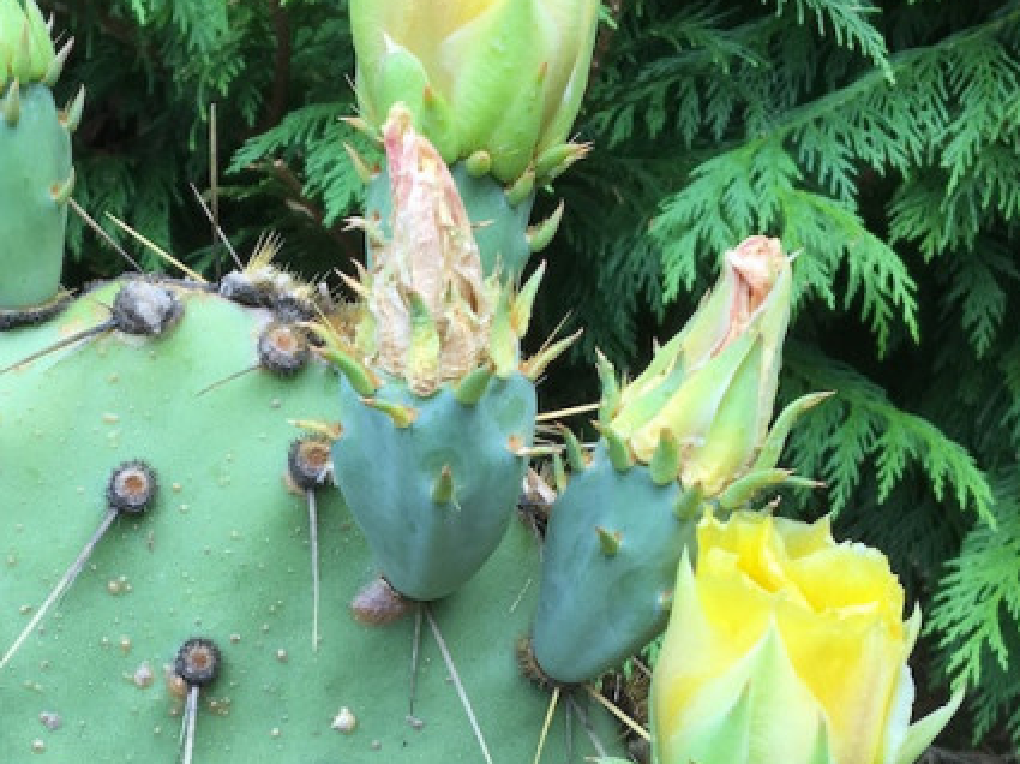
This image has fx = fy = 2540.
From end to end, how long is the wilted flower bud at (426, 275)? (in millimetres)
approximately 50 mm
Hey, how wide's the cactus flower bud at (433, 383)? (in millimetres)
approximately 34 mm
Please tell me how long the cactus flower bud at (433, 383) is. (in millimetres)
approximately 88 mm
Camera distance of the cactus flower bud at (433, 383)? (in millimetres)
approximately 452 mm
